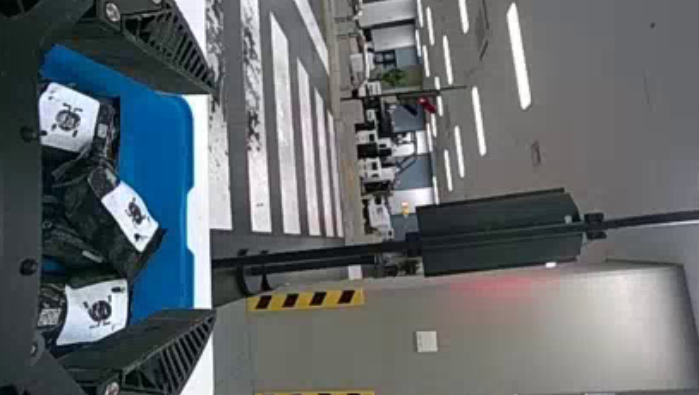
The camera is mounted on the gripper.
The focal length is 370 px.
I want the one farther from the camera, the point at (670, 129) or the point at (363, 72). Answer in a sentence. The farther one is the point at (363, 72).
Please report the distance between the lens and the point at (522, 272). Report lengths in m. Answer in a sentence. I'd say 2.53 m.
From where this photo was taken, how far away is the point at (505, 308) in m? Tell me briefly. Roughly 2.29 m.
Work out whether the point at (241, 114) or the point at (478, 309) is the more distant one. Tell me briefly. The point at (241, 114).
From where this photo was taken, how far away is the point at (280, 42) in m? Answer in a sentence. Its depth is about 4.03 m.
